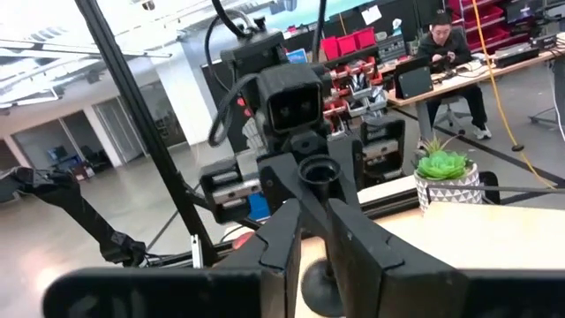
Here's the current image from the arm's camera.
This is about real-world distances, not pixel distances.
Operator: Report the point-to-point distance between pixel <542, 253> and pixel <345, 53>.
Robot: 2.29 m
Operator: Which one's nearer, pixel <184, 244> or pixel <259, 246>?
Robot: Pixel <259, 246>
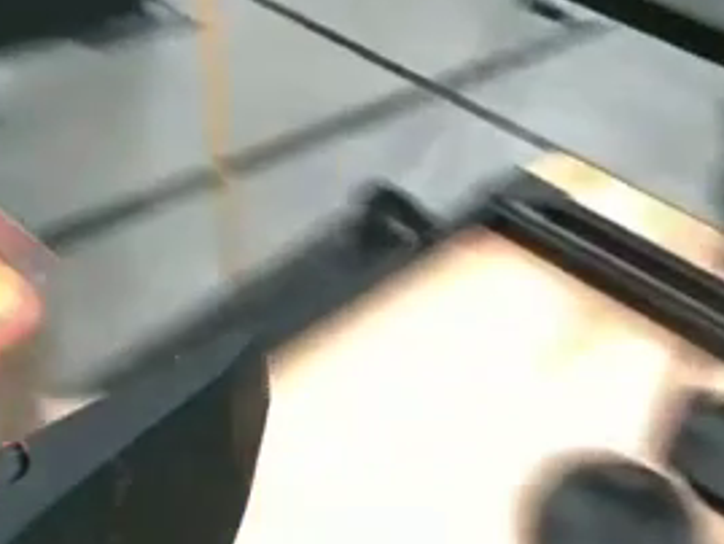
Operator: Report the point-to-point distance between pixel <698, 440> and pixel <195, 294>.
Robot: 1.66 m
Operator: Which one's nearer, pixel <698, 440> or pixel <197, 28>?
Robot: Pixel <698, 440>
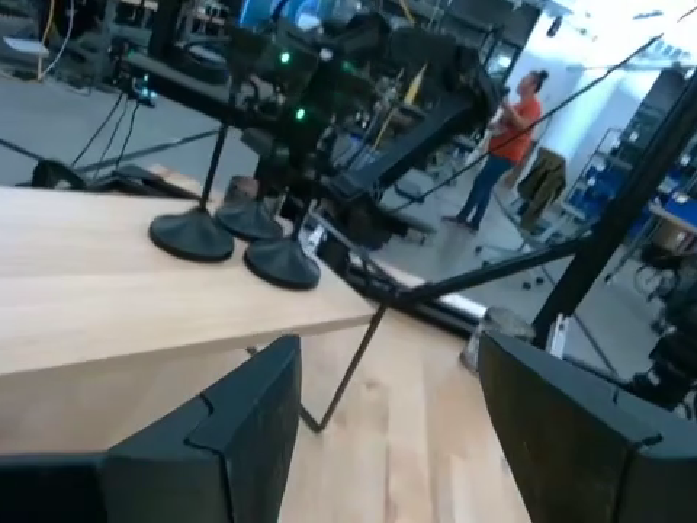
Operator: Report the point-to-point distance between pixel <317, 273> and pixel <134, 347>.
Robot: 0.18 m
Operator: Which one's nearer, pixel <87, 331> or pixel <0, 119>?
Robot: Pixel <87, 331>
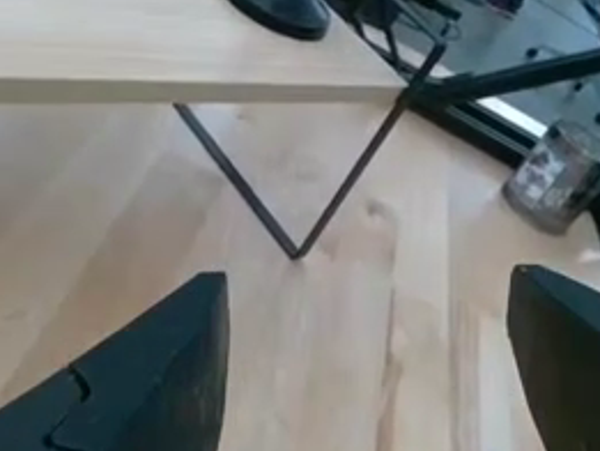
Operator: Report the point-to-point distance between pixel <591, 376> and pixel <90, 49>.
Robot: 0.25 m
Operator: Which one's nearer, pixel <591, 376> or pixel <472, 281>?
Robot: Pixel <591, 376>
